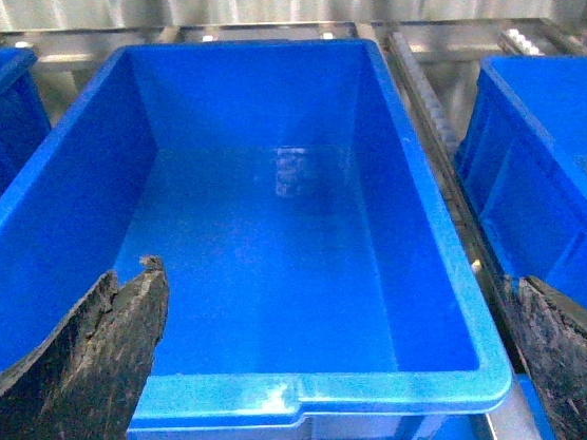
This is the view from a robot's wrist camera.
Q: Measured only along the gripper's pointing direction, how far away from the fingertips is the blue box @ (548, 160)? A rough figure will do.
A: Roughly 29 cm.
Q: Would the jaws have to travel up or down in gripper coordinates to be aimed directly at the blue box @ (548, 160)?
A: In gripper coordinates, pointing straight at the blue box @ (548, 160) requires the gripper to move down.
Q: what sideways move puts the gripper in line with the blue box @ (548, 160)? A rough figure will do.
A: Roughly 23 cm right for the blue box @ (548, 160).
